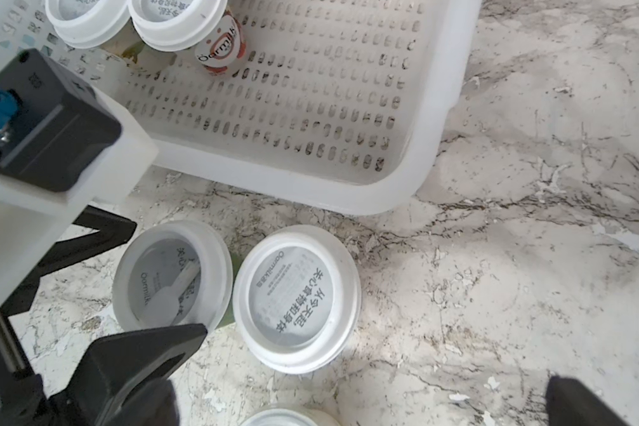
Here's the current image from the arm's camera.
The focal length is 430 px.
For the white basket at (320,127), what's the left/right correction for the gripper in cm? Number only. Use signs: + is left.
+2.7
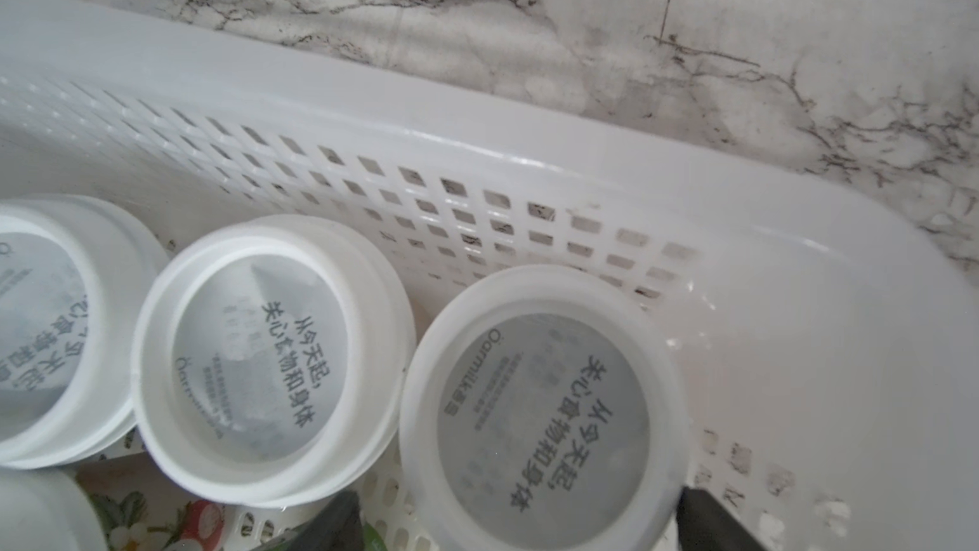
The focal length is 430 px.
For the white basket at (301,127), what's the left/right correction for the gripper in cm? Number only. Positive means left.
+4.6
